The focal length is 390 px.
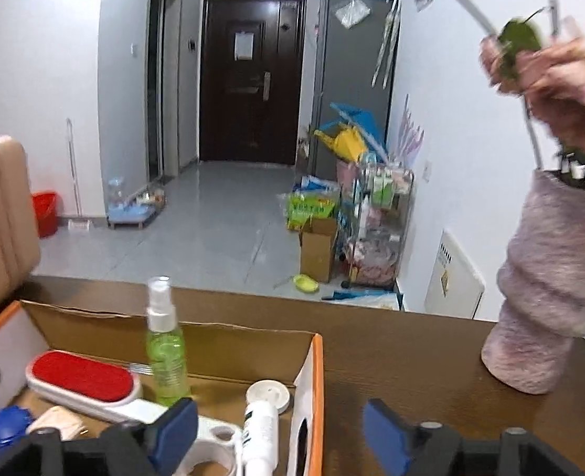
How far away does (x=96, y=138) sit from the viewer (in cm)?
242.8

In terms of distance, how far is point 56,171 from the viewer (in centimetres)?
251.4

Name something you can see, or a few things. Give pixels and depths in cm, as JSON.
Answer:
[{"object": "green spray bottle", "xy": [166, 350], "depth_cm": 29.2}, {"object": "red lint brush", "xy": [82, 381], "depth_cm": 30.2}, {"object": "white bottle", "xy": [261, 434], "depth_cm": 27.4}, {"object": "blue cap", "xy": [7, 426], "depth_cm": 24.7}]

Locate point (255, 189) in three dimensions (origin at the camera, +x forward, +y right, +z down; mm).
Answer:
(3702, -345, -467)

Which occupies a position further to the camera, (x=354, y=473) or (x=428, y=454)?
(x=354, y=473)

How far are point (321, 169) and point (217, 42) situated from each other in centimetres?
243.5

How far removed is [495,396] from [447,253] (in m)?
0.957

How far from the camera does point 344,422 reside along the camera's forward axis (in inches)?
12.84

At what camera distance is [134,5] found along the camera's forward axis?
2548mm

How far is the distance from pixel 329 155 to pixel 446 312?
1.878 metres

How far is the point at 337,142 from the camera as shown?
2.522 meters

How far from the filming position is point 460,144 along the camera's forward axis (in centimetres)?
126.7

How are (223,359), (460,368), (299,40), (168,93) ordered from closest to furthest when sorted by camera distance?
(223,359), (460,368), (168,93), (299,40)

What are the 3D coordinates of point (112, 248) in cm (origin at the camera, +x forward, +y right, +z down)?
(239.6, -118.9, 3.1)

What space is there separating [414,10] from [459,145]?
4.099 ft

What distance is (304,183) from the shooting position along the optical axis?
113.20 inches

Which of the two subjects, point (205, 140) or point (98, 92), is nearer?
point (98, 92)

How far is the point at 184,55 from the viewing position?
12.660 ft
